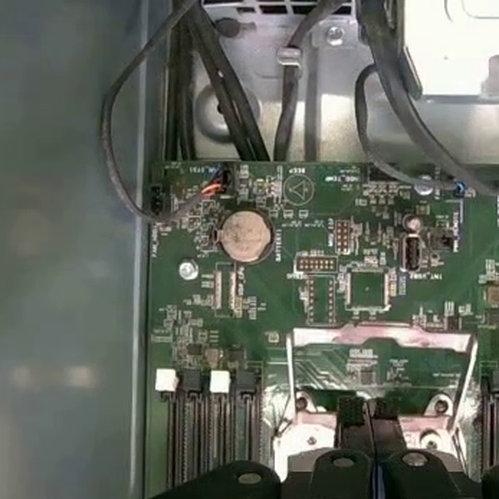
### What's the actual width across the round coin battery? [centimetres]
2.1

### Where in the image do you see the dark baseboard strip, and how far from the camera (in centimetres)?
not in frame

